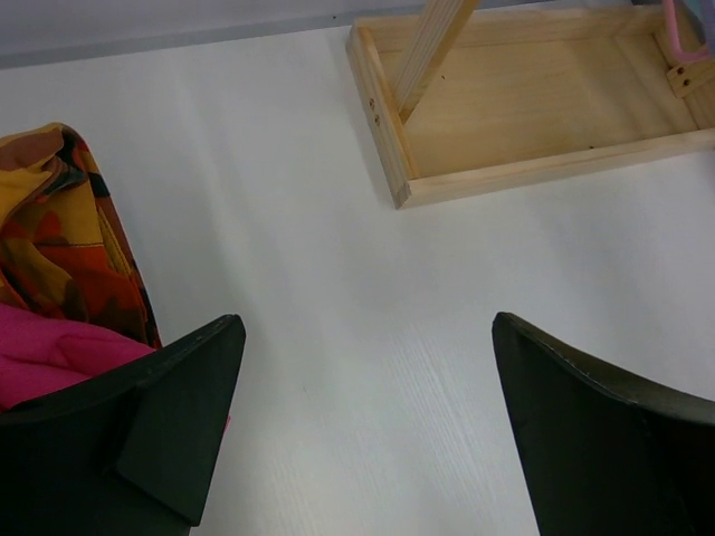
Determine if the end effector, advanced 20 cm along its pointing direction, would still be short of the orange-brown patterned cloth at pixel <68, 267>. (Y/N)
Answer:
N
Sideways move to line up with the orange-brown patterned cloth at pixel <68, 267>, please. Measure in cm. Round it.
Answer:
Left 20 cm
